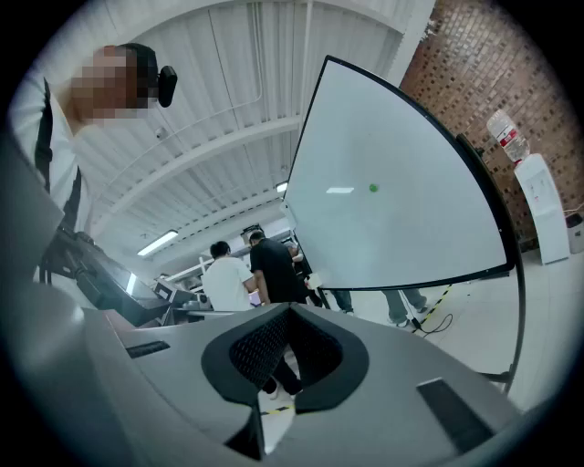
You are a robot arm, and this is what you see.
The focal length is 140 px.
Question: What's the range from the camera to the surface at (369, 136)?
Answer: about 16in

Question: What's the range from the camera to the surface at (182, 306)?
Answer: about 7in

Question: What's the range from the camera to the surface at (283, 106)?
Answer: about 61in

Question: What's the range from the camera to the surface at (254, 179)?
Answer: about 109in

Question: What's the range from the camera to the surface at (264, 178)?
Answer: about 113in

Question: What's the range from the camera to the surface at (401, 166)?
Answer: about 14in

